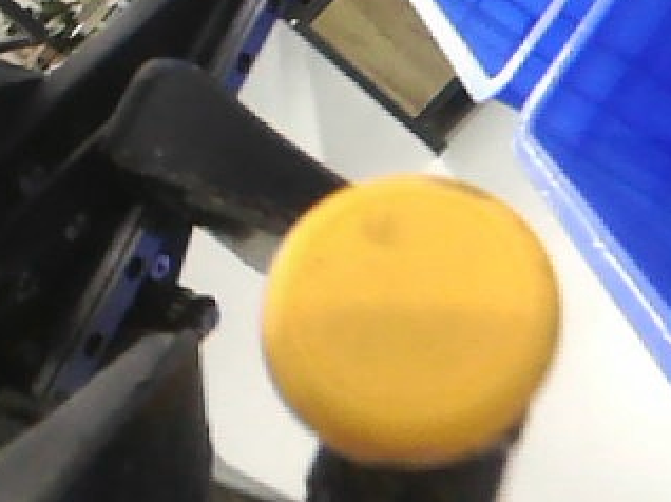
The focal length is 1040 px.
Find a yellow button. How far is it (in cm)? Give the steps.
Location: (410, 311)
Edges: (264, 322), (558, 322)
Size in pixels = 558 - 264 = 294 px
Physical size ≈ 3.7 cm
Distance = focal length × physical size / size in pixels = 1040 × 3.7 / 294 = 13.1 cm
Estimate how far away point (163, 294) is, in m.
0.21
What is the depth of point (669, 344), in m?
0.32
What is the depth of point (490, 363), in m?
0.13
